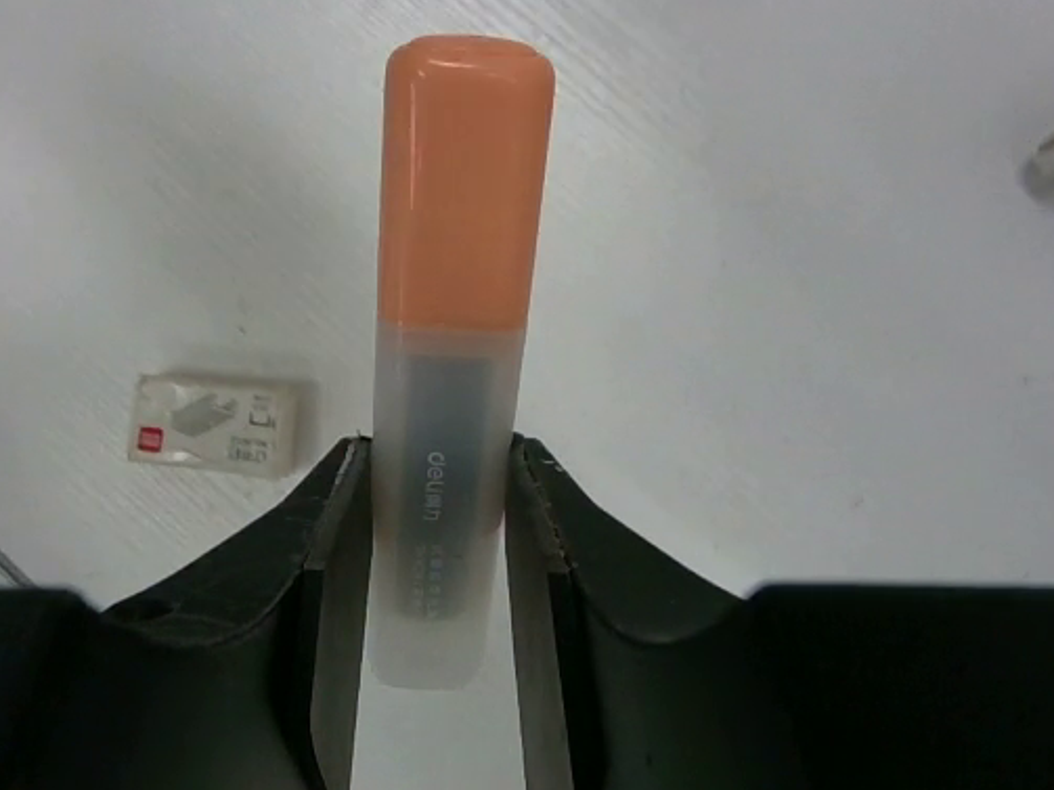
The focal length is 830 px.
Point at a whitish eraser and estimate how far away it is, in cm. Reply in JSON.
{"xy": [231, 426], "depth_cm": 27.9}
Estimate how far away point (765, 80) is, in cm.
27.8
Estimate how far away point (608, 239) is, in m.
0.282
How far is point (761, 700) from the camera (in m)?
0.036
